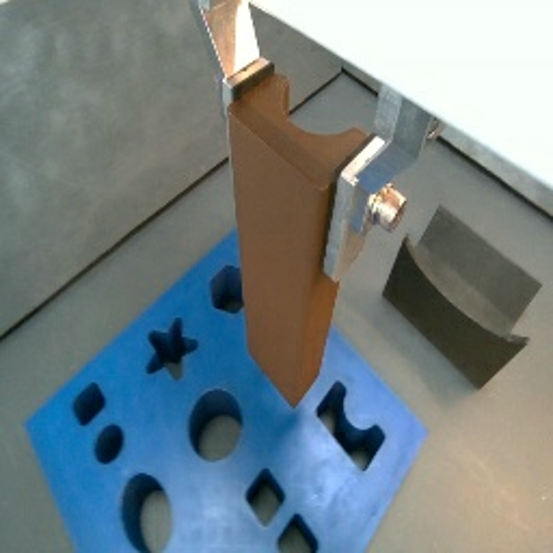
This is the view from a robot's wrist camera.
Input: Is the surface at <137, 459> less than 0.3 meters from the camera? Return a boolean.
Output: True
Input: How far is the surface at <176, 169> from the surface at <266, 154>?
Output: About 0.337 meters
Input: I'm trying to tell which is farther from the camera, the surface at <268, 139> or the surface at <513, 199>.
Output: The surface at <513, 199>
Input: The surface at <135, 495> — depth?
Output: About 0.267 meters
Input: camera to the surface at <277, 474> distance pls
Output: About 0.251 meters
